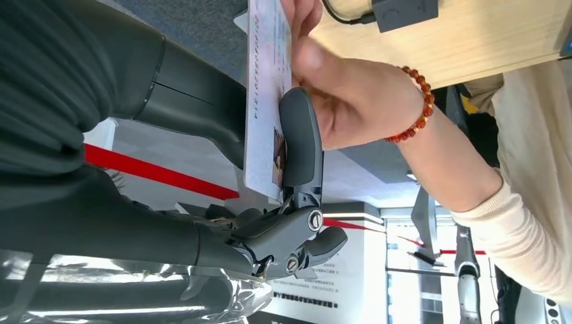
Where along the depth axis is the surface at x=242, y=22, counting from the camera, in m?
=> Seen from the camera, the surface at x=242, y=22 lies at a depth of 1.456 m.
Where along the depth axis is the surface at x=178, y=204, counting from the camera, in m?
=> Seen from the camera, the surface at x=178, y=204 lies at a depth of 1.042 m.
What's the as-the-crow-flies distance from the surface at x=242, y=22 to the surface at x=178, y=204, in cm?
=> The vector from the surface at x=242, y=22 to the surface at x=178, y=204 has a length of 96.7 cm.
